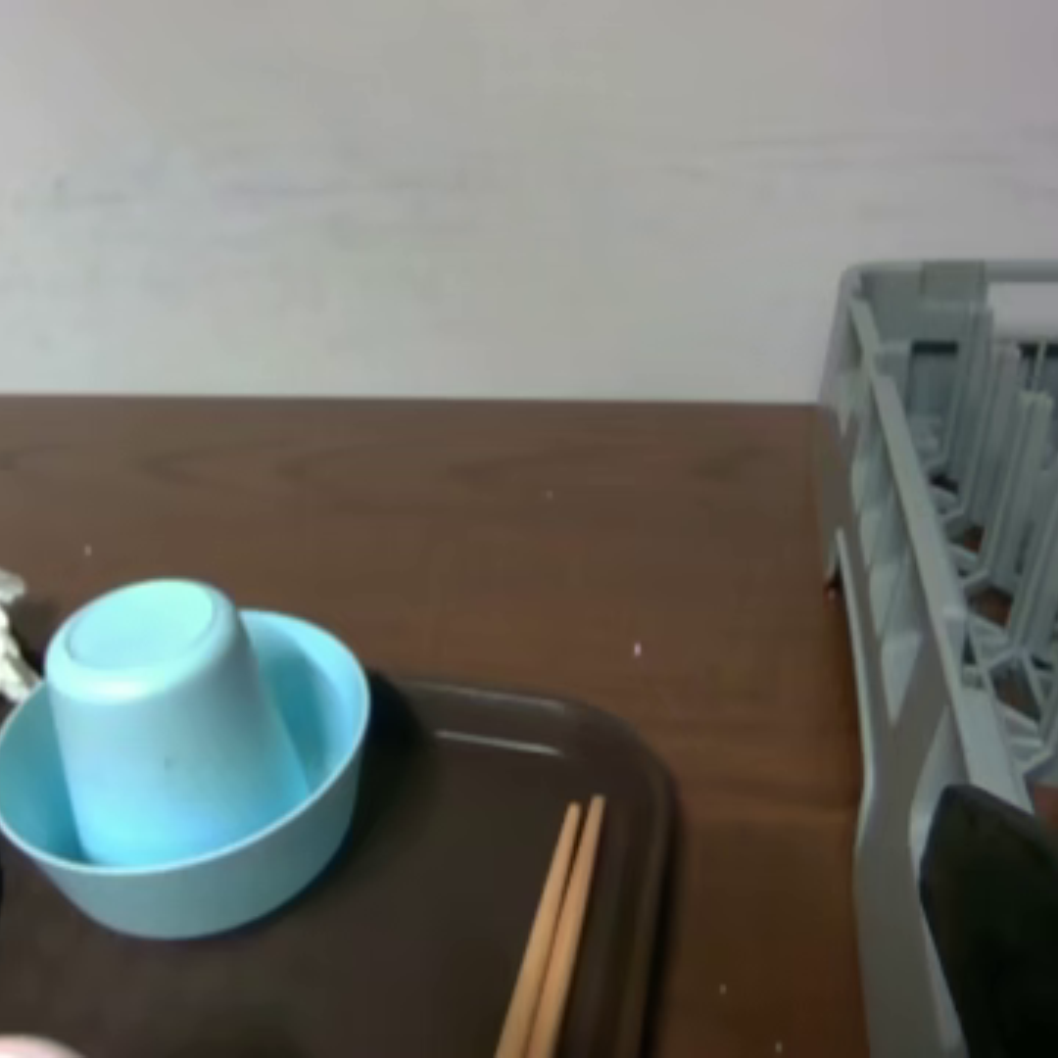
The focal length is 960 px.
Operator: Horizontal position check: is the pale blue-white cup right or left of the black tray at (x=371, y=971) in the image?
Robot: left
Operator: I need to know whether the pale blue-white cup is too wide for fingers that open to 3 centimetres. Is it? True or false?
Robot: true
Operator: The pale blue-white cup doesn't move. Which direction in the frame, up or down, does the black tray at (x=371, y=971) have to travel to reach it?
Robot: up
